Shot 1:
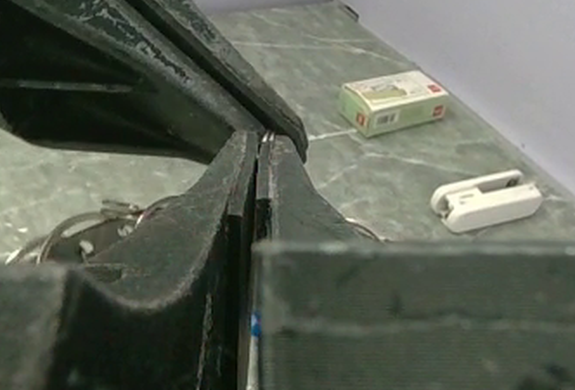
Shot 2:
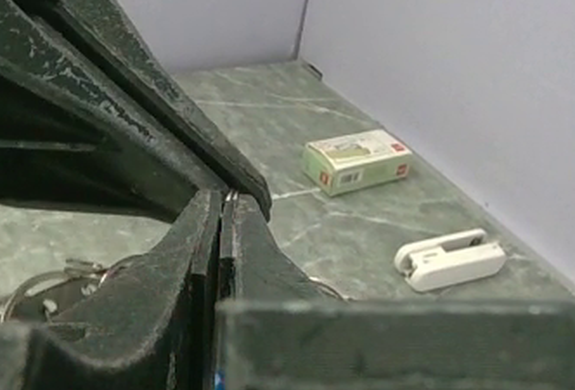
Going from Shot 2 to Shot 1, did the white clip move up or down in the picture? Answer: Up
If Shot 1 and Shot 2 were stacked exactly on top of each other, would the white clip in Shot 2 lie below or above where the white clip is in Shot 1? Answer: Below
